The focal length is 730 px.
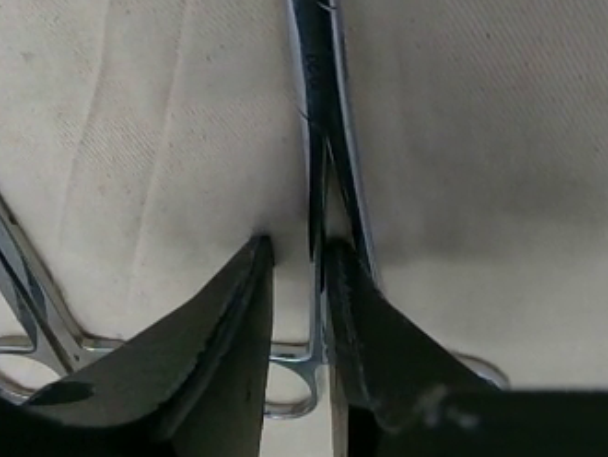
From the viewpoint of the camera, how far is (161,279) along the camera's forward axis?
6.25 inches

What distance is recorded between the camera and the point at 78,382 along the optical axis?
3.10 inches

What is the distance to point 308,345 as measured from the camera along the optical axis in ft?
0.560

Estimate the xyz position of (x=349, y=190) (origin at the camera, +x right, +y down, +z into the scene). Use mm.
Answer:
(8, -7, 130)

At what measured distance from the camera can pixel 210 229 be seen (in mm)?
144

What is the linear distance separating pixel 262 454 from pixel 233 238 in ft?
0.312

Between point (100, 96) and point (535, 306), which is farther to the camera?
point (535, 306)

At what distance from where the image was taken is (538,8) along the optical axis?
0.327ft

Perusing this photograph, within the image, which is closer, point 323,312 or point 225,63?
point 225,63

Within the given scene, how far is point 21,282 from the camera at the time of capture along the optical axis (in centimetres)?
16.4

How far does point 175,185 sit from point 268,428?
0.309 ft

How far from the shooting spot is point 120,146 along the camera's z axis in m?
0.130

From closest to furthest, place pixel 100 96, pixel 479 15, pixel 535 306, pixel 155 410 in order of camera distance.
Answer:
pixel 155 410
pixel 479 15
pixel 100 96
pixel 535 306

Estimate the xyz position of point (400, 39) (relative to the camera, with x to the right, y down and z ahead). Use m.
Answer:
(0.014, -0.028, 0.106)

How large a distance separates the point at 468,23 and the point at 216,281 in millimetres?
56

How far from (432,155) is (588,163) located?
2.6 centimetres

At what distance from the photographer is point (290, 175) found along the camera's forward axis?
13.1cm

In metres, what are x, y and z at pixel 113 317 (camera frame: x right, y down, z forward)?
(-0.045, 0.021, 0.174)

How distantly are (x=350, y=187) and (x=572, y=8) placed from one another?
1.90 inches

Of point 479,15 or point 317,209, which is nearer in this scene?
point 479,15

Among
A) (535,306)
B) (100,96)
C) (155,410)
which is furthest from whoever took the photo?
(535,306)

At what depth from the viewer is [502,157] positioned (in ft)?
0.399

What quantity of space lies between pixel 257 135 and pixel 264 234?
25 mm
